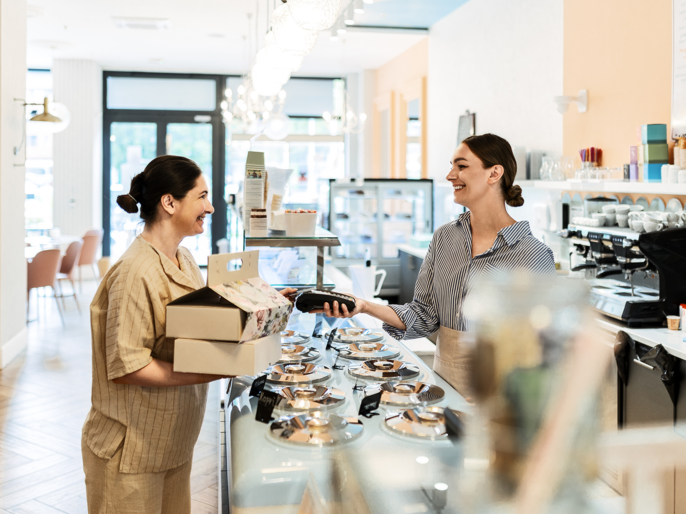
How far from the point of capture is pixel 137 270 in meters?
1.60

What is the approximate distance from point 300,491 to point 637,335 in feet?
7.53

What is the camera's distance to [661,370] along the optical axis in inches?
108

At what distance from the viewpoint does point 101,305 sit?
5.44 ft

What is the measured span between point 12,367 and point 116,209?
6640mm

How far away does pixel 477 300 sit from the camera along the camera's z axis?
593 mm

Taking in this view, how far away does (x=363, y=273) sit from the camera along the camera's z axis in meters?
3.63

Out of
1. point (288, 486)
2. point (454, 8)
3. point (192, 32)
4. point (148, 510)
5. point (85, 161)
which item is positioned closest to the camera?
point (288, 486)

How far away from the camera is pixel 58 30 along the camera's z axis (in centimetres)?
860

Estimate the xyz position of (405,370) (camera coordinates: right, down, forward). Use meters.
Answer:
(0.18, 0.33, 1.84)

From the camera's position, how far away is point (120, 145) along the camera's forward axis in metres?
11.6

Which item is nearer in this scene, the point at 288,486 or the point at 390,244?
the point at 288,486

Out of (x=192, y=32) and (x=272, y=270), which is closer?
(x=272, y=270)

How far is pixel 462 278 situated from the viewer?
207 cm

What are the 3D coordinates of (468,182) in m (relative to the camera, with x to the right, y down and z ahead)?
(0.42, -0.25, 2.11)

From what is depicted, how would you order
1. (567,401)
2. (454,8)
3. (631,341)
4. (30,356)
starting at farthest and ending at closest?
(454,8) → (30,356) → (631,341) → (567,401)

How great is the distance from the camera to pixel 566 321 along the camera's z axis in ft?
1.82

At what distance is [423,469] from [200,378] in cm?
66

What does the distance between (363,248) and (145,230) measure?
6.34 meters

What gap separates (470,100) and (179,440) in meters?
5.88

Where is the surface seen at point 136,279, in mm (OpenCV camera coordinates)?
(-521, 57, 1592)

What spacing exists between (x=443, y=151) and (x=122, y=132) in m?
6.63
